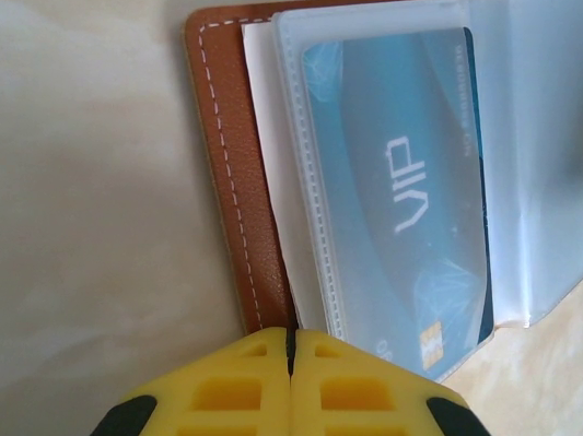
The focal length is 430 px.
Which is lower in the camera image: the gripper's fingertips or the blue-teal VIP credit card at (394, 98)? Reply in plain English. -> In the camera image, the gripper's fingertips appear lower than the blue-teal VIP credit card at (394, 98).
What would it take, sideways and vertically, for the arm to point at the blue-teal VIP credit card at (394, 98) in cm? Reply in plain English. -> The gripper is lined up with the blue-teal VIP credit card at (394, 98) once it moves 2.1 cm right and 5.0 cm up.
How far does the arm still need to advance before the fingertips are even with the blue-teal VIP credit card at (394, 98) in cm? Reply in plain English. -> Along the gripper's pointing direction, the blue-teal VIP credit card at (394, 98) lies ahead of the fingertips by 2.1 cm.
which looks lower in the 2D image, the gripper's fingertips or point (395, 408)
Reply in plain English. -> Point (395, 408) is lower in the 2D image.
